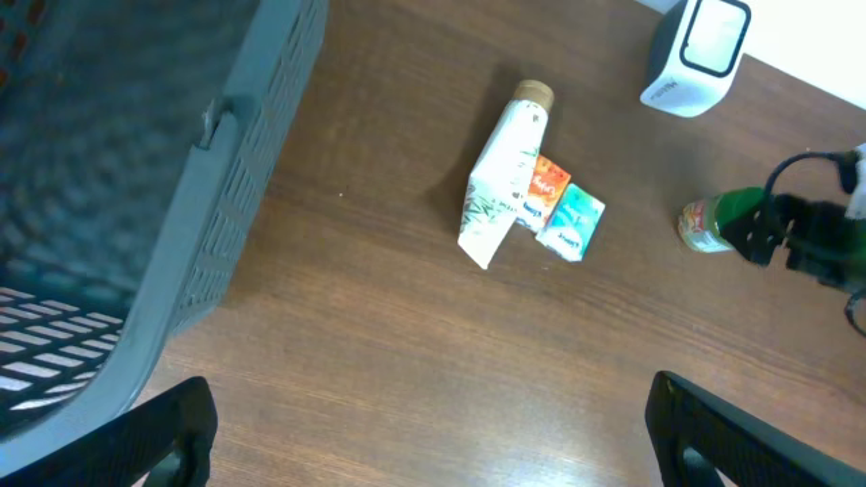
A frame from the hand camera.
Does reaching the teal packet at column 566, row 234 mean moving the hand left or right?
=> Right, I think.
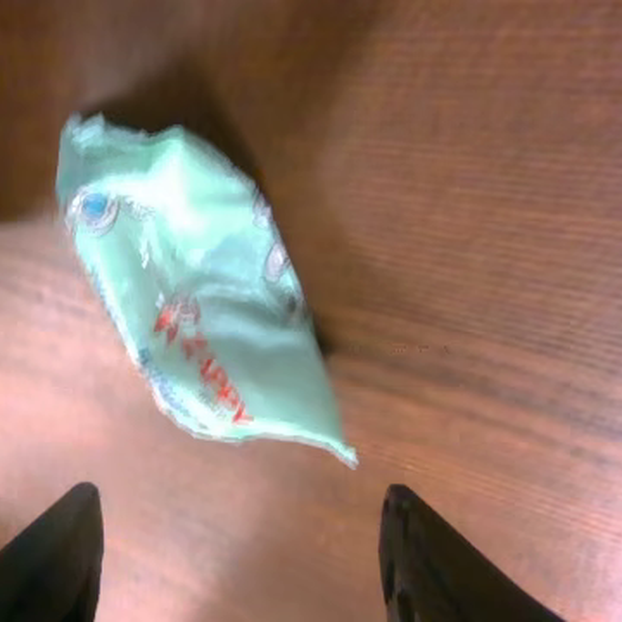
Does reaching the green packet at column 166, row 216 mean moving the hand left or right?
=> Left, I think.
